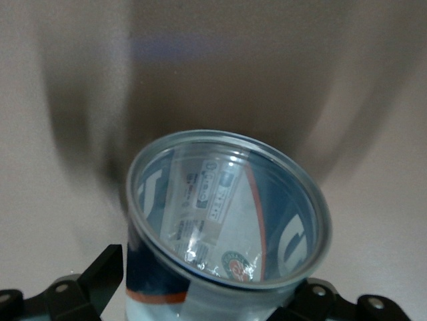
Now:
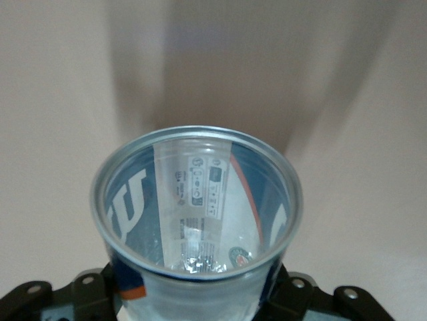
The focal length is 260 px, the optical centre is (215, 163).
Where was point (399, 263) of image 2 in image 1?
[413, 233]
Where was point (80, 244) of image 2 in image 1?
out of view
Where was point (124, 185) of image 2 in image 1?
moved
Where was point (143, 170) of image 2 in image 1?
moved
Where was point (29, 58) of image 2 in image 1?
out of view
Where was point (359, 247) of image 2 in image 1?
[369, 213]
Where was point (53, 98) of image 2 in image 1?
out of view
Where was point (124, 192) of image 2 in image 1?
moved
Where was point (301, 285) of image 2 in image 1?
on the gripper
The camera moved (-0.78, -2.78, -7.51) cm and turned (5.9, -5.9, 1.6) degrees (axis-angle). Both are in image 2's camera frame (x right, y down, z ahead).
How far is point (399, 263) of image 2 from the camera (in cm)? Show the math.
Same point in image 1: (413, 233)
Lens distortion: small
Without the rotation = (413, 233) rotated by (-5.9, 5.9, -1.6) degrees = (470, 264)
Parallax in x = 470 − 399 = 71 px
Pixels from centre = 470 − 215 = 255 px
Depth = (focal length × move right − pixels from centre × move ahead) ÷ parallax = (260 × (-0.78) − 255 × (-7.51)) ÷ 71 = (-202.8 − (-1915.05)) ÷ 71 = 1712.25 ÷ 71 = 24.1 cm
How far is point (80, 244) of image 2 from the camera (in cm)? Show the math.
Same point in image 1: out of view, so can't triangulate
Depth ≈ 24.3 cm
